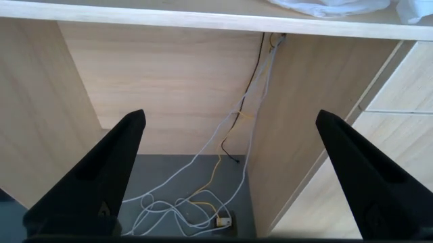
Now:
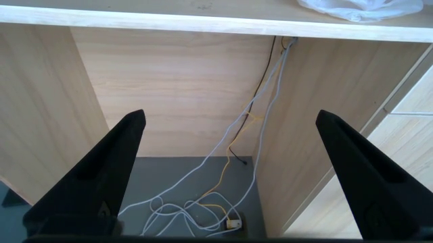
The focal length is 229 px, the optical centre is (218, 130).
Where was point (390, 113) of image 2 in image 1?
[365, 110]
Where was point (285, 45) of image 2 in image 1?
[273, 43]
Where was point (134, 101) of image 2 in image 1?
[126, 98]
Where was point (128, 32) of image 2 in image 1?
[118, 29]
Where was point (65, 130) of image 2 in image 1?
[54, 126]
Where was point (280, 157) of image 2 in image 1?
[269, 155]
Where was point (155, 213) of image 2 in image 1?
[146, 210]
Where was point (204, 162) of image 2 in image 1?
[194, 160]
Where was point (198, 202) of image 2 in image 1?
[189, 199]
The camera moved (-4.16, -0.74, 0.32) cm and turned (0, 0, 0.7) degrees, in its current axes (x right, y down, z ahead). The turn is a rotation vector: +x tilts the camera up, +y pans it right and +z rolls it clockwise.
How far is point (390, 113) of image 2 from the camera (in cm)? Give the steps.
Same point in image 1: (365, 110)
Lens distortion: small
With the camera's turn undone = (365, 110) rotated by (0, 0, -0.7) degrees = (365, 108)
Disparity in x = 365 - 390 = -25 px
Pixels from centre = 365 - 218 = 147 px
Depth = (focal length * move right - pixels from centre * move ahead) / disparity = (229 * (-4.16) - 147 * 0.32) / (-25) = (-952.64 - 47.04) / (-25) = -999.68 / (-25) = 40.0 cm
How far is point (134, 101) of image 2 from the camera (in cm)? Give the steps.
Same point in image 1: (126, 98)
Lens distortion: small
With the camera's turn undone = (126, 98) rotated by (0, 0, -0.7) degrees = (126, 99)
Disparity in x = 126 - 134 = -8 px, too small to triangulate
Depth by eye ≈ 94.4 cm
